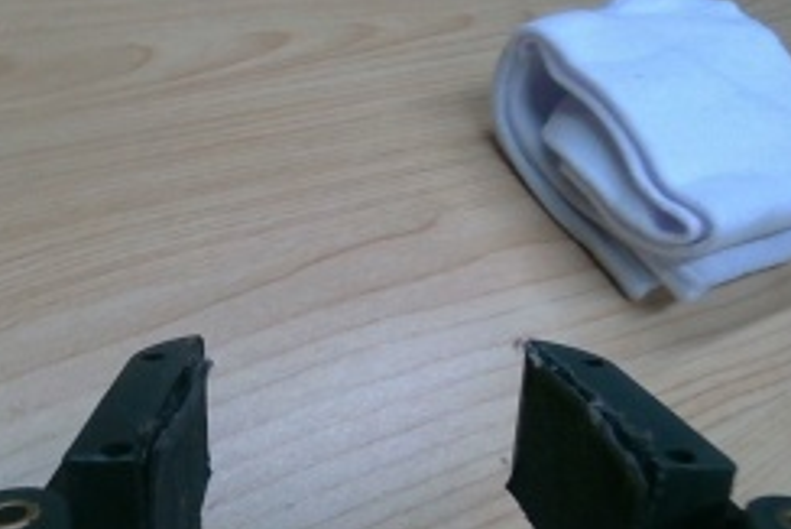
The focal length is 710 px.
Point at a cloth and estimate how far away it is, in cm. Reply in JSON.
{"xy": [685, 124], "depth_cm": 18.8}
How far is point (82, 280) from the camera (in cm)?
16.2
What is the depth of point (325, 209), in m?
0.194
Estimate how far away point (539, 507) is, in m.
0.088
